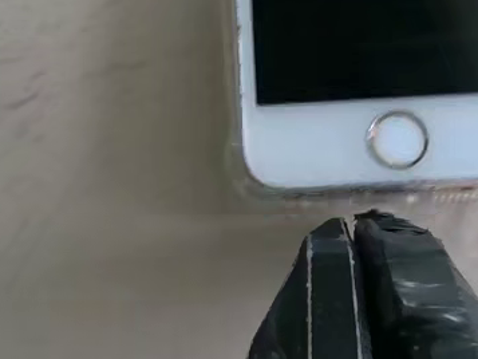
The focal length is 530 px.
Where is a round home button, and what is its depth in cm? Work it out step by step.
Pixel: (399, 137)
Opposite edges: (367, 140), (427, 140)
Apparent size = 427 - 367 = 60 px
True size ≈ 1.1 cm
Distance from the camera = focal length × true size / apparent size = 530 × 1.1 / 60 = 9.7 cm
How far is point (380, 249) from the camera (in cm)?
7.8
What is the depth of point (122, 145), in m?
0.11
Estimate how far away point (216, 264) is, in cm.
10.4
